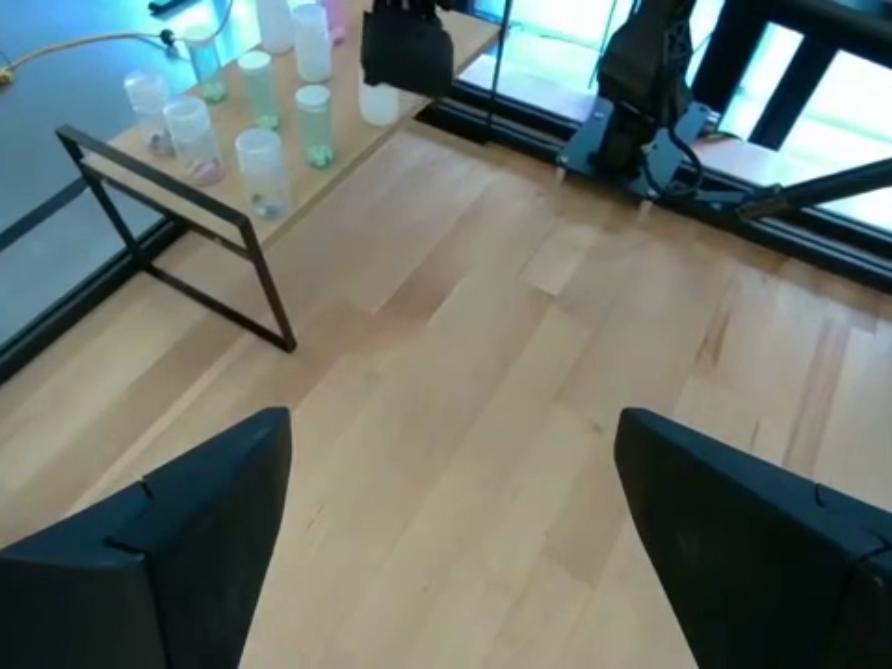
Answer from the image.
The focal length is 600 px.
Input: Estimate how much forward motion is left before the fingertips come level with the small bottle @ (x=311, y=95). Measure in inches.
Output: 15.7 inches
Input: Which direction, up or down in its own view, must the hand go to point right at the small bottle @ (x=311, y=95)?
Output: up
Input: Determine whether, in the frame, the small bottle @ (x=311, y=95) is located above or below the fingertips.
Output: above
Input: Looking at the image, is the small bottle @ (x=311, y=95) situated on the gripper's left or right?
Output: left
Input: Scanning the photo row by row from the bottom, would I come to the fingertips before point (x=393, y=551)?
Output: no
